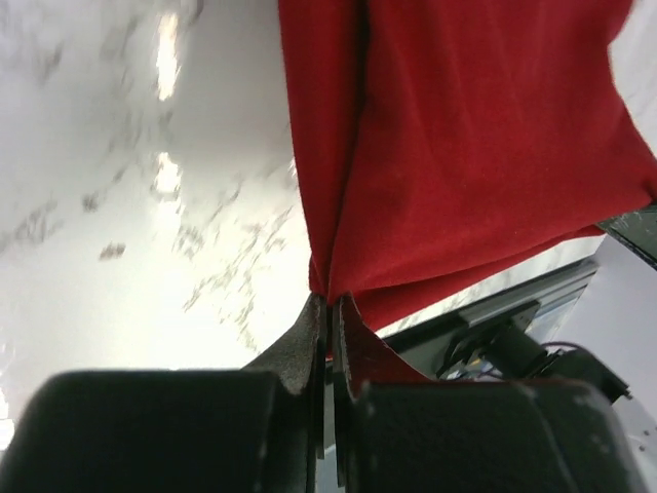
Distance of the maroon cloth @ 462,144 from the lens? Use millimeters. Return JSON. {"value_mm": 211}
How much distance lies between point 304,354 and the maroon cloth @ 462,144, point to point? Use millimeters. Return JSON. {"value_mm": 165}
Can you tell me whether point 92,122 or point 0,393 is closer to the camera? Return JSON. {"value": "point 92,122"}
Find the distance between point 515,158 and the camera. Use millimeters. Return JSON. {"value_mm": 237}
